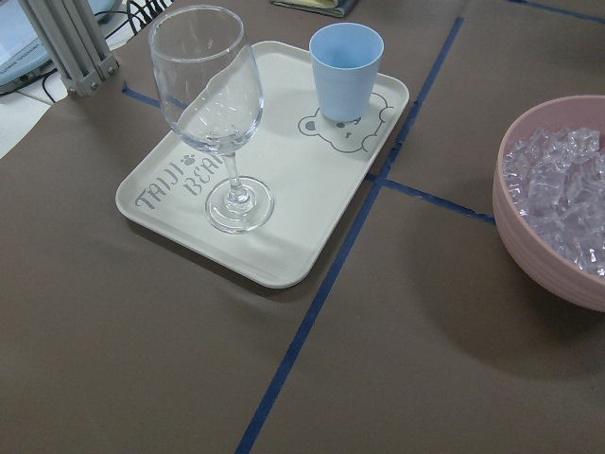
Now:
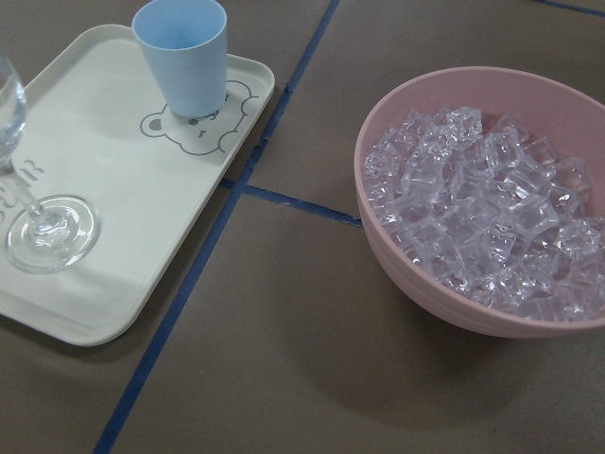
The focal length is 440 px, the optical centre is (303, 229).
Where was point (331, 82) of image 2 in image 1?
[455, 99]
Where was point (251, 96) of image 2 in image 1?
[387, 106]
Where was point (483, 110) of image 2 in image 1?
[601, 131]
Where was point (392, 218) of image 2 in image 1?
[523, 213]
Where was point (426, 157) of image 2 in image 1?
[550, 167]
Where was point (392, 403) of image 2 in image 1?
[509, 357]
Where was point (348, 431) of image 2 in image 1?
[473, 373]
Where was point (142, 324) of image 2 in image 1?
[310, 278]
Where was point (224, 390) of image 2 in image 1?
[376, 332]
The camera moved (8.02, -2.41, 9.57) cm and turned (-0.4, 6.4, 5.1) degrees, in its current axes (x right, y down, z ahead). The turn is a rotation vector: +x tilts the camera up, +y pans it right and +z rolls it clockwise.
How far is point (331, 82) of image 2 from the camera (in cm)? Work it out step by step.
Match in image 1: (455, 99)
Lens distortion: small
Without the rotation = (455, 99) rotated by (0.4, -6.4, -5.1) degrees = (390, 89)
Disparity in x = 390 - 331 = 59 px
Pixels from centre = 390 - 303 = 87 px
Depth = (focal length * move right - pixels from centre * move ahead) / disparity = (440 * 8.02 - 87 * 9.57) / 59 = (3528.8 - 832.59) / 59 = 2696.21 / 59 = 45.7 cm
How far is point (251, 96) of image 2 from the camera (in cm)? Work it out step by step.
Match in image 1: (387, 106)
Lens distortion: small
Without the rotation = (387, 106) rotated by (0.4, -6.4, -5.1) degrees = (326, 100)
Disparity in x = 326 - 251 = 75 px
Pixels from centre = 326 - 303 = 23 px
Depth = (focal length * move right - pixels from centre * move ahead) / disparity = (440 * 8.02 - 23 * 9.57) / 75 = (3528.8 - 220.11) / 75 = 3308.69 / 75 = 44.1 cm
